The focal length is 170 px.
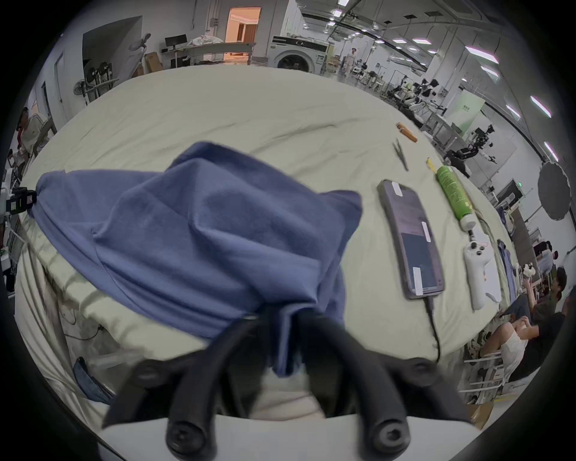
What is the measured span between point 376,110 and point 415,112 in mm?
4550

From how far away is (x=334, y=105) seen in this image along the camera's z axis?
0.38 metres

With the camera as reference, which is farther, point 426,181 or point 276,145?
point 426,181

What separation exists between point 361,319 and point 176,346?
16.3 cm

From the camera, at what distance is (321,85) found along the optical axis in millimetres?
527

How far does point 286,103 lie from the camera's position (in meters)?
0.32

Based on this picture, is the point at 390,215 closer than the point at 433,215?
Yes

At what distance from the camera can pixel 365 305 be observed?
14.0 cm

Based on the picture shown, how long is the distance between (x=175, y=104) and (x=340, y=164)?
1.275ft

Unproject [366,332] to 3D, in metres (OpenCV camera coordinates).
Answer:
(0.072, 0.093, 0.128)

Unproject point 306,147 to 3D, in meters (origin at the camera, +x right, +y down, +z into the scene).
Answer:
(0.027, -0.125, 0.236)

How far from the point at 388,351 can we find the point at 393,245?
120 millimetres

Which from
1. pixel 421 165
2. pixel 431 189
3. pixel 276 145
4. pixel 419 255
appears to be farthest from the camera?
pixel 421 165

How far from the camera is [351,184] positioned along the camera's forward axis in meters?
0.21

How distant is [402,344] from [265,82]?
69.4 centimetres

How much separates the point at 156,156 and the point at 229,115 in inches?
5.99

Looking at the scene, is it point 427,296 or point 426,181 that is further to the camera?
point 426,181

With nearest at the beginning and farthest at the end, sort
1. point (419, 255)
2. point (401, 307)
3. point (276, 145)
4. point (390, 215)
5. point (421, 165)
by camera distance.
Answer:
1. point (401, 307)
2. point (419, 255)
3. point (390, 215)
4. point (276, 145)
5. point (421, 165)

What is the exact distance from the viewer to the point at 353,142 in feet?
0.91

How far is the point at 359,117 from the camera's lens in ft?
1.24

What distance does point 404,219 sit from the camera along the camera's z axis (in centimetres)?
19.2

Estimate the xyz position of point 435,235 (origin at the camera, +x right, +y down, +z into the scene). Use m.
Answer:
(0.233, 0.008, 0.205)

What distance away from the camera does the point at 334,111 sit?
1.152 feet
